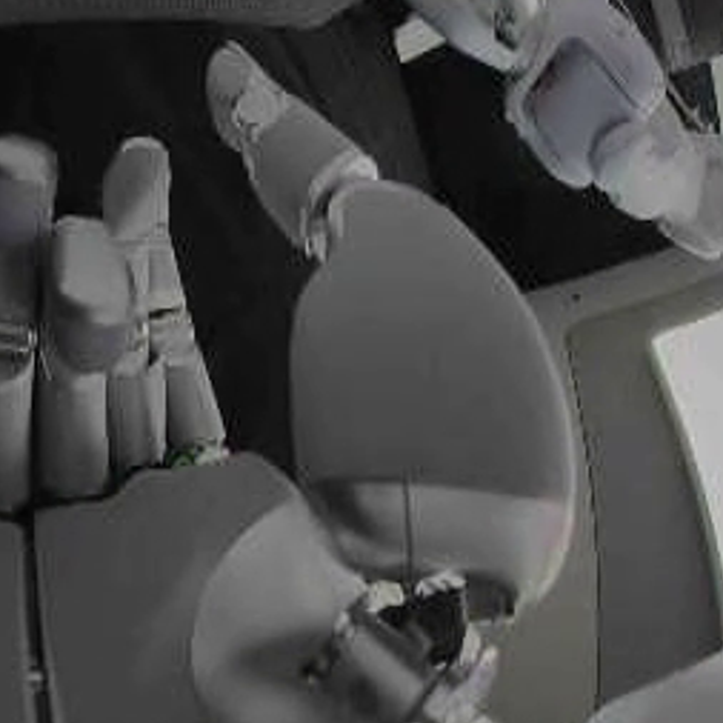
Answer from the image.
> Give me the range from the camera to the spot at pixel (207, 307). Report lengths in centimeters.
That's 69.0 cm.
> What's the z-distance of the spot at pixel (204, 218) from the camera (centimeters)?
Estimated at 68.3 cm.
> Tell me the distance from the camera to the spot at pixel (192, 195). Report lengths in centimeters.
I'd estimate 65.8 cm.
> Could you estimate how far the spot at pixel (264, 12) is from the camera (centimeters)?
Estimated at 44.2 cm.
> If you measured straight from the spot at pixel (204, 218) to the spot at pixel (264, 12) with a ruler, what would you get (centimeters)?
Just about 35.2 cm.
